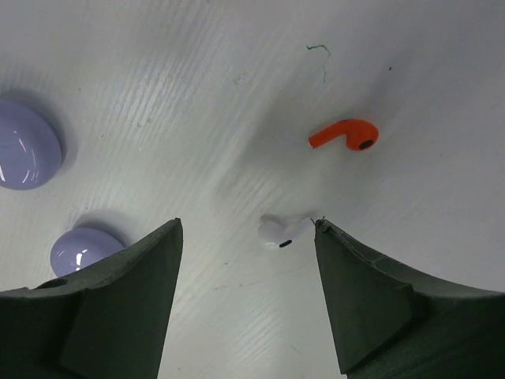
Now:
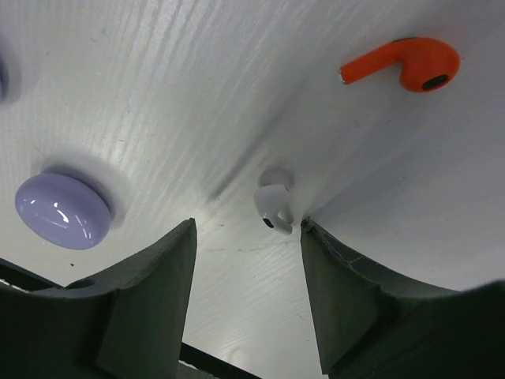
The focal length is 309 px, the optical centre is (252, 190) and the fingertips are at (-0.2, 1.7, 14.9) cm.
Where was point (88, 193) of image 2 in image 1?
[113, 241]
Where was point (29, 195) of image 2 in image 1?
[64, 246]
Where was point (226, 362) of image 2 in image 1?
out of view
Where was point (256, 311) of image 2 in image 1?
[255, 349]
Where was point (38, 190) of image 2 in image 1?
[73, 241]
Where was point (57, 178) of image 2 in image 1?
[89, 231]
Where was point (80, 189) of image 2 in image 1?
[106, 238]
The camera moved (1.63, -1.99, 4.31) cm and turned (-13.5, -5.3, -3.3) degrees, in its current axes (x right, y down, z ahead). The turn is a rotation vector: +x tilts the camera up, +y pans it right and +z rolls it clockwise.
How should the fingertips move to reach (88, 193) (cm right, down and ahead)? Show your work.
In image 1: (113, 241)
Lens distortion: small
Corrected for the turn = (113, 241) rotated by (13.5, 5.3, 3.3) degrees = (147, 160)
Parallax in x = 147 - 88 = 59 px
Pixels from centre = 147 - 252 = -105 px
Depth = (focal length * move right - pixels from centre * move ahead) / parallax = (309 * 1.63 - (-105) * 4.31) / 59 = (503.67 - (-452.55)) / 59 = 956.22 / 59 = 16.2 cm
Right of the camera = (x - centre x) * depth / focal length = (88 - 252) * 16.2 / 309 = -8.6 cm
Down from the camera = (y - centre y) * depth / focal length = (193 - 190) * 16.2 / 309 = 0.2 cm
Offset = (right, down, depth) - fingertips = (-8.6, 0.2, 16.2) - (-0.2, 1.7, 14.9) = (-8.4, -1.5, 1.3) cm
If I closed now, would that point be between the fingertips? no
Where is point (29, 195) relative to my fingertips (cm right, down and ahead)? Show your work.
In image 1: (64, 246)
Lens distortion: small
Corrected for the turn = (64, 246) rotated by (13.5, 5.3, 3.3) degrees = (102, 162)
Parallax in x = 102 - 29 = 73 px
Pixels from centre = 102 - 252 = -150 px
Depth = (focal length * move right - pixels from centre * move ahead) / parallax = (309 * 1.63 - (-150) * 4.31) / 73 = (503.67 - (-646.5)) / 73 = 1150.17 / 73 = 15.8 cm
Right of the camera: about -11.6 cm
Down from the camera: about 0.3 cm
Offset = (right, down, depth) - fingertips = (-11.6, 0.3, 15.8) - (-0.2, 1.7, 14.9) = (-11.4, -1.4, 0.9) cm
If I closed now, would that point be between the fingertips? no
